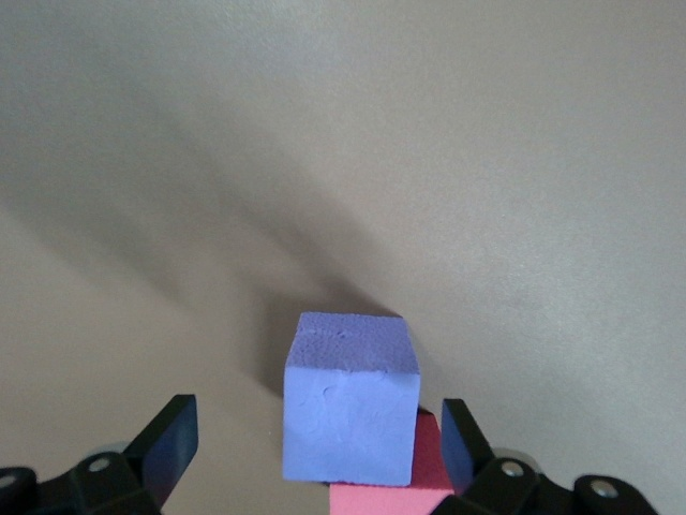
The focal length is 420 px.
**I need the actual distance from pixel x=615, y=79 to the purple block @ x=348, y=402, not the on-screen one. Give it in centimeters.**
Close to 19.5 cm.

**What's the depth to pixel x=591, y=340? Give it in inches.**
Close to 9.1 in.

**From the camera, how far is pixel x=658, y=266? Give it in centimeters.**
The camera is 21.9 cm from pixel x=658, y=266.

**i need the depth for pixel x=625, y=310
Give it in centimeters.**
It's roughly 22.6 cm from the lens.

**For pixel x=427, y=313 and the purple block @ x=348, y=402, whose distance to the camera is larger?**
Pixel x=427, y=313 is deeper.

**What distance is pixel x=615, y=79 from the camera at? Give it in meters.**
Close to 0.196 m.

